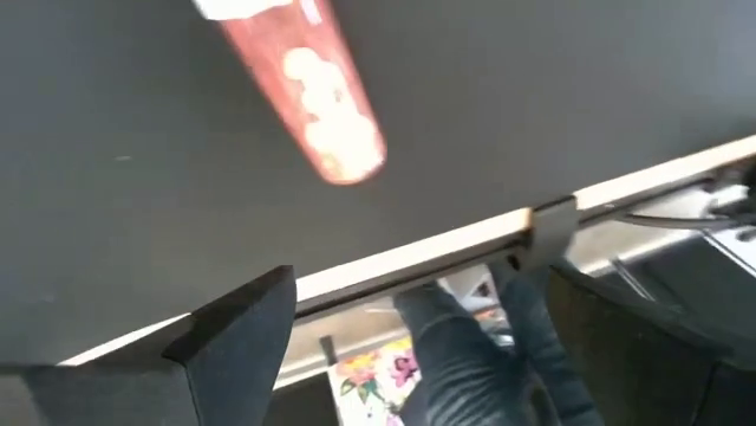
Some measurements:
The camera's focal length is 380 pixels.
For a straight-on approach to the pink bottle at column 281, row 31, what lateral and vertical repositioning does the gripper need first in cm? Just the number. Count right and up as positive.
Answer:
[-3.4, 6.6]
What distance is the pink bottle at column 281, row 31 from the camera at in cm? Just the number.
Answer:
9.1
